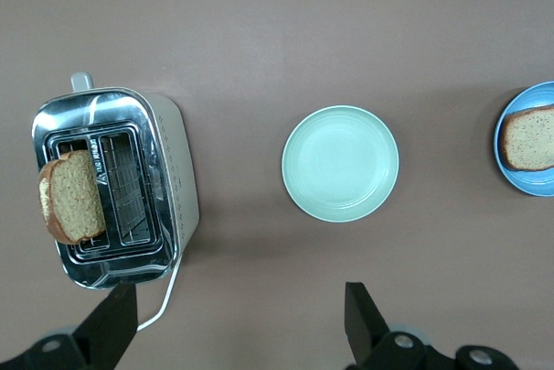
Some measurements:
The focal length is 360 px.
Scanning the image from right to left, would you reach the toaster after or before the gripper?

After.

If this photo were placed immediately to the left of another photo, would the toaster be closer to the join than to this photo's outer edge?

No.

